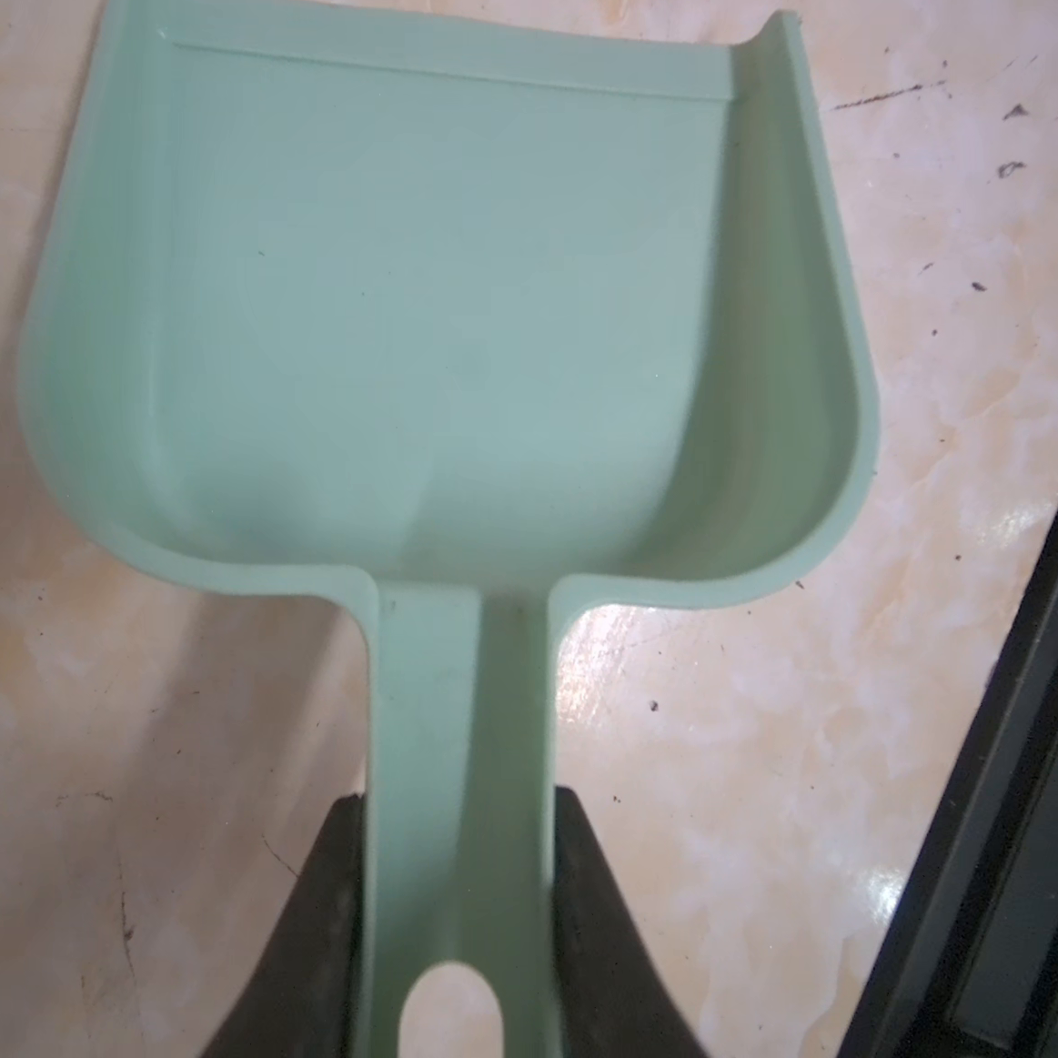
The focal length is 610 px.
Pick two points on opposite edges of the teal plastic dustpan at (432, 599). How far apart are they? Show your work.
True size: about 17.3 cm
Edges: (403, 1000), (475, 22)
Size in the image = sqrt((475 - 403)^2 + (1000 - 22)^2) = 981 px
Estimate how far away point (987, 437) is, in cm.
16.6
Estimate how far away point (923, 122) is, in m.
0.162
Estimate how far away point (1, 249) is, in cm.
13.8
